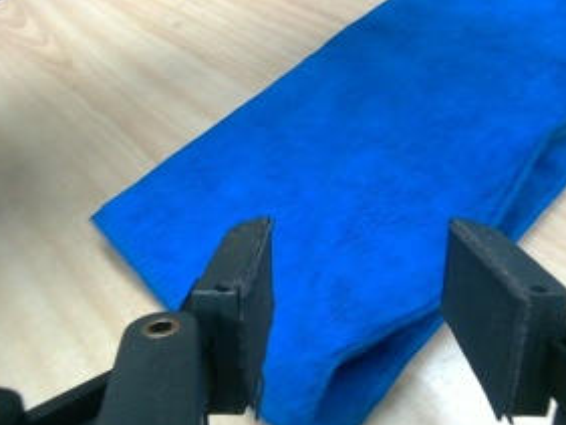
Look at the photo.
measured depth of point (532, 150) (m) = 0.185
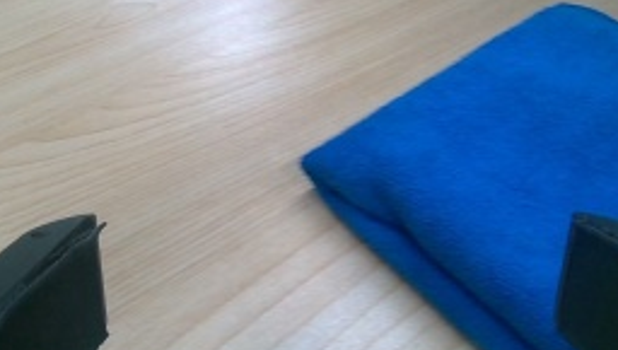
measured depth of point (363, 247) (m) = 0.178
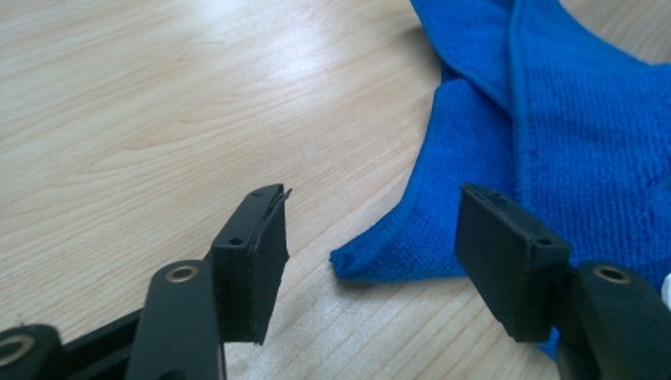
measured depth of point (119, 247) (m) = 0.144
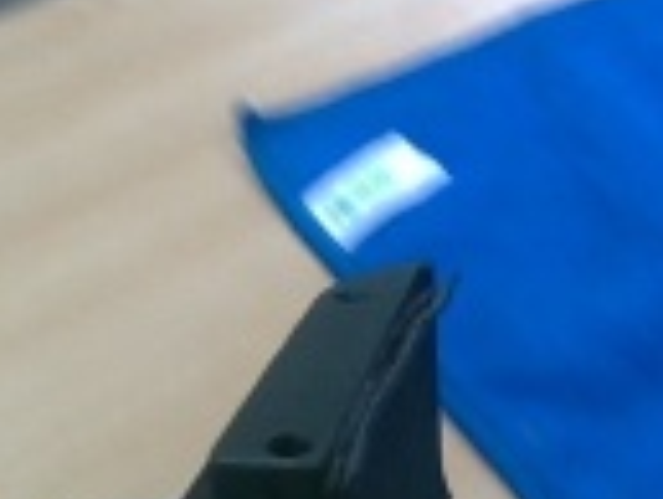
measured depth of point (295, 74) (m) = 0.344
